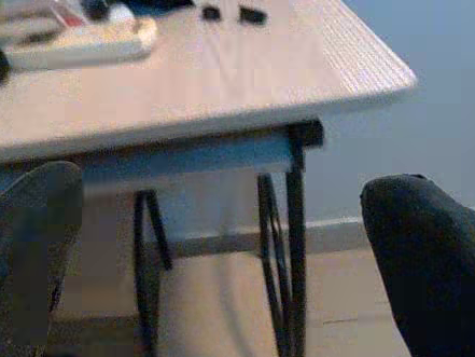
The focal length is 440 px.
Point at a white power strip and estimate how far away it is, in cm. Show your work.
Pixel: (126, 39)
Edges: (6, 55), (157, 35)
Span in pixels = √((157 − 6)² + (55 − 35)²) = 152 px
Physical span ≈ 12.8 cm
Distance from the camera = focal length × physical span / span in pixels = 440 × 12.8 / 152 = 37.1 cm
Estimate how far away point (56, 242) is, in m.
0.083
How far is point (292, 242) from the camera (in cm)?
52.5
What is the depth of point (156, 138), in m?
0.290
